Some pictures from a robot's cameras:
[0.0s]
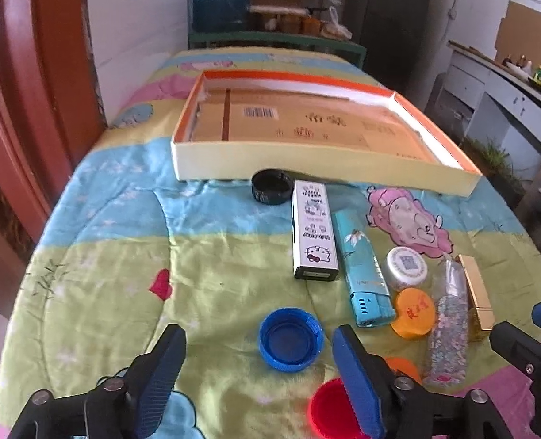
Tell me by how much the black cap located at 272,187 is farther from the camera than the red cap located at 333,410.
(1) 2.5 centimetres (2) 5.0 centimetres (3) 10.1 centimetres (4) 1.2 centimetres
3
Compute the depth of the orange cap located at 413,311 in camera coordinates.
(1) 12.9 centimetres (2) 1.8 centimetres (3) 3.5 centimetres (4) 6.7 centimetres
1
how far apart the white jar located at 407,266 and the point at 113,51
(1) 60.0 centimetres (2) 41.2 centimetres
2
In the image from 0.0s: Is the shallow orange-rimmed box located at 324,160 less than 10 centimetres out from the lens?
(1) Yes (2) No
2
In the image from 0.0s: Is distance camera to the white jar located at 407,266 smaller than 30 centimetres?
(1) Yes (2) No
1
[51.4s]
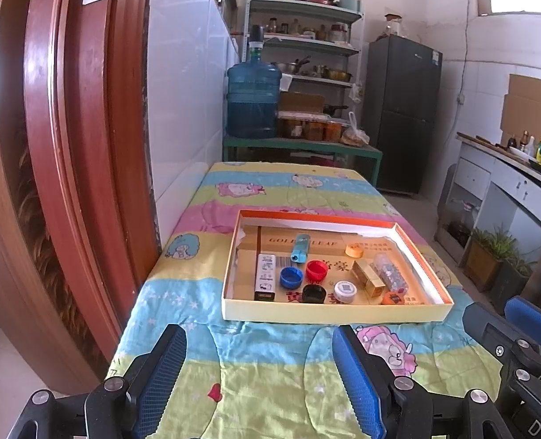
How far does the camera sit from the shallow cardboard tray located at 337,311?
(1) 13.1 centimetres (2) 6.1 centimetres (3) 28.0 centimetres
3
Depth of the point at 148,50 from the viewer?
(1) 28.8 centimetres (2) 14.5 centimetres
1
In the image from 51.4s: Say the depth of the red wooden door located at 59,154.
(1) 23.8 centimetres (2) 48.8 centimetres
1
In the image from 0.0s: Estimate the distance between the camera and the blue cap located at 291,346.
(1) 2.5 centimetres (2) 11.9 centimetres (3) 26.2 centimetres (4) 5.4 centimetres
2
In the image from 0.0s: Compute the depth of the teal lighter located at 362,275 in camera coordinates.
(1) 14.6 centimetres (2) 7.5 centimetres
1
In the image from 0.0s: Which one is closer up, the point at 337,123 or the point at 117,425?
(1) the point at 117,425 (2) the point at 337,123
1
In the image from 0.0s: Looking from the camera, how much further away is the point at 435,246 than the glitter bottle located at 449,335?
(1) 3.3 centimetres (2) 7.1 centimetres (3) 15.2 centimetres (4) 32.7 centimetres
2
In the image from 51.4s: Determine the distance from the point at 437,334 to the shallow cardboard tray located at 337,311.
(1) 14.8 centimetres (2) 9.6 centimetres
1
